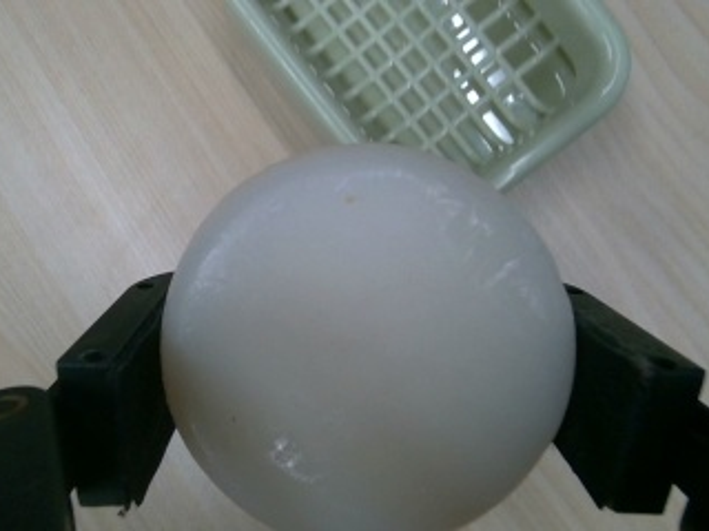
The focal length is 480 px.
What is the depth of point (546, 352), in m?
0.072
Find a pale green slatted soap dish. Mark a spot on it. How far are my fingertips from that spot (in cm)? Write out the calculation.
Where the fingertips would meet: pixel (340, 293), depth ≈ 11.2 cm
Pale green slatted soap dish: pixel (477, 80), depth ≈ 15.9 cm
Ahead = object depth − fingertip depth = 15.9 − 11.2 = 4.7 cm
Right of the fingertips ≈ 4.9 cm
Down from the fingertips ≈ -6.8 cm
Distance = √(ahead² + right² + down²) = √(4.7² + 4.9² + (-6.8)²) = 9.6 cm
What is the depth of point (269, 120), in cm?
18.0
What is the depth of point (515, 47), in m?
0.157
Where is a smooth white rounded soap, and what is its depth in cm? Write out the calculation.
Location: (371, 326)
Edges: (162, 338), (572, 338)
Span in the image = 572 − 162 = 410 px
Real span ≈ 6.4 cm
Depth = focal length × real span ÷ span in the image = 480 × 6.4 ÷ 410 = 7.5 cm
